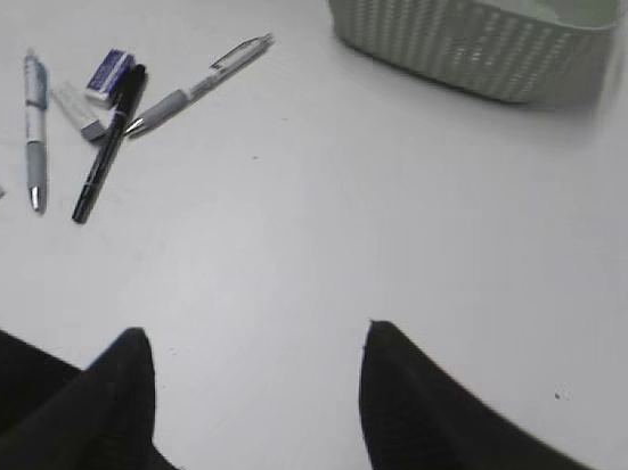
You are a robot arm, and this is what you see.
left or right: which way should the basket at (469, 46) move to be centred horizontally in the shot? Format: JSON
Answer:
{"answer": "left"}
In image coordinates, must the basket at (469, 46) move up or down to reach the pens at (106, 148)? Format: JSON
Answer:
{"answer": "down"}
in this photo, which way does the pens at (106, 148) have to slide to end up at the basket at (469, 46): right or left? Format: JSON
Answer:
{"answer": "right"}
